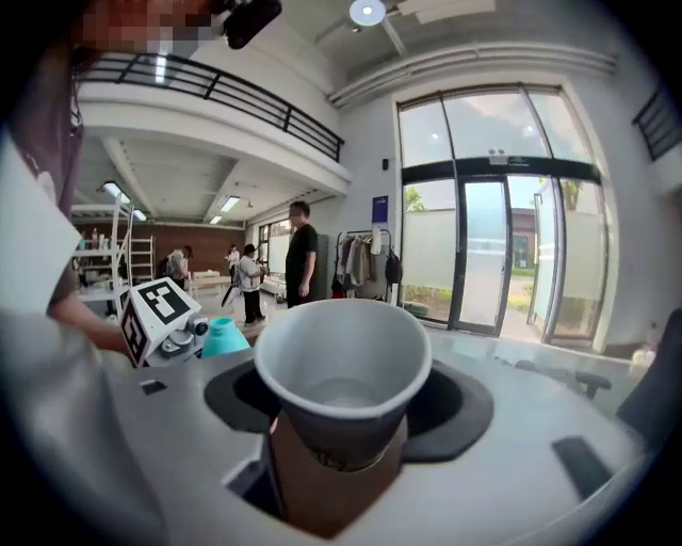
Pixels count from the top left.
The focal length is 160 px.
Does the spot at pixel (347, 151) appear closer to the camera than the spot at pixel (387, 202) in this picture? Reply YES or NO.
NO.

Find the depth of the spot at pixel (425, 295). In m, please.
2.4 metres.

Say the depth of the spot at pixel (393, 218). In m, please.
2.4 metres.

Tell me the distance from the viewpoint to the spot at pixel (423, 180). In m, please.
2.3 metres.

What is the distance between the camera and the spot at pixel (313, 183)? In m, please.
2.6 metres.

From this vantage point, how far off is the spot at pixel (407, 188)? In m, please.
2.5 metres.

